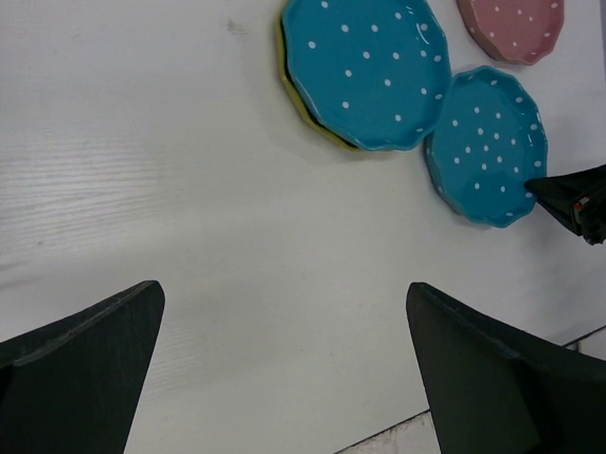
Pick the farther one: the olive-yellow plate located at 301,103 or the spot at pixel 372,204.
the spot at pixel 372,204

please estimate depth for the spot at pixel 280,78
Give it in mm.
about 403 millimeters

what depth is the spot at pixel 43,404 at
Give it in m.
about 0.080 meters

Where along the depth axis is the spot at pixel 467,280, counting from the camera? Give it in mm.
about 518 millimeters

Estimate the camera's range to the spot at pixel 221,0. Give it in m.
about 0.379 meters

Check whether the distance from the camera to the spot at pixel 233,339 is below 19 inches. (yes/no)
yes

